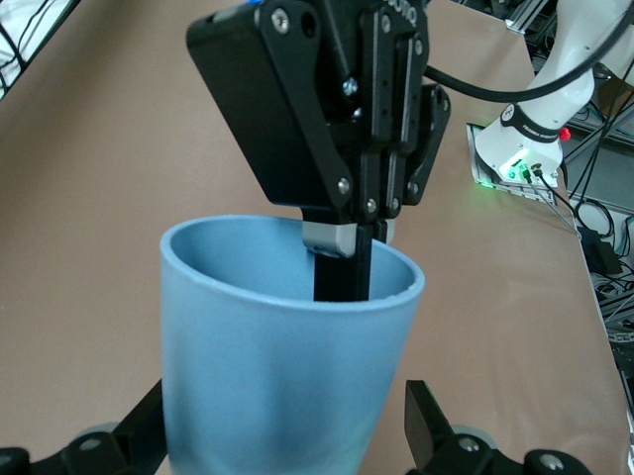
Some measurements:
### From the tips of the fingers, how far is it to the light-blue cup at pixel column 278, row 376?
Around 6.2 centimeters.

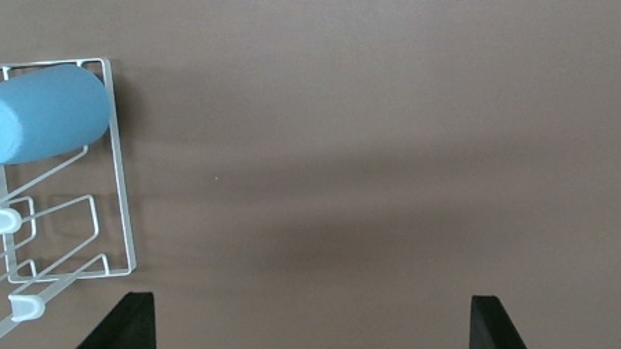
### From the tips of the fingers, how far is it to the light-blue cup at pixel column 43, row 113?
Around 35.3 centimeters.

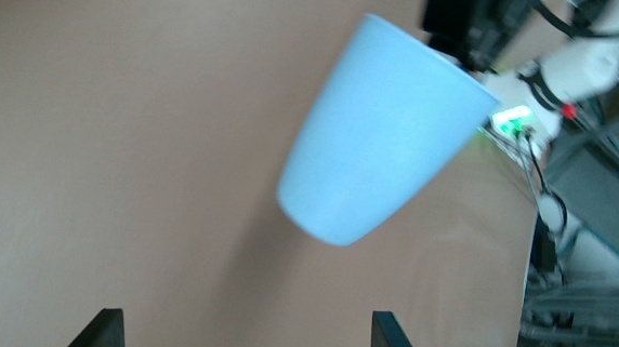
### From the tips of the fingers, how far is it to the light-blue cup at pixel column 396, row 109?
Around 18.9 centimeters.

